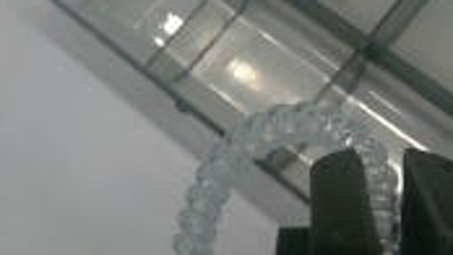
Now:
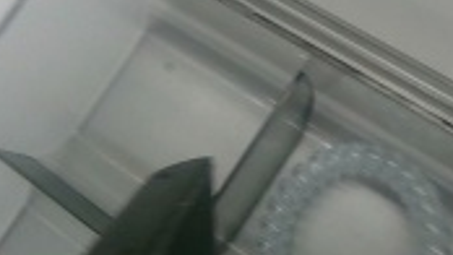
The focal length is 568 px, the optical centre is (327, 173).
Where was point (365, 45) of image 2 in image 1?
out of view
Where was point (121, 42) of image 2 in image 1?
out of view
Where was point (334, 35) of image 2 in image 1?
out of view
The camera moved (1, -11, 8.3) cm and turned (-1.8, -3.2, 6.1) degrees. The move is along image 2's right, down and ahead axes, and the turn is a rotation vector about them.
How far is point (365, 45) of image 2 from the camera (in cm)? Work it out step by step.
In image 1: out of view, so can't triangulate
Depth by eye ≈ 14.8 cm
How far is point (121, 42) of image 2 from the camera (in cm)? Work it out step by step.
In image 1: out of view, so can't triangulate
Depth by eye ≈ 16.4 cm
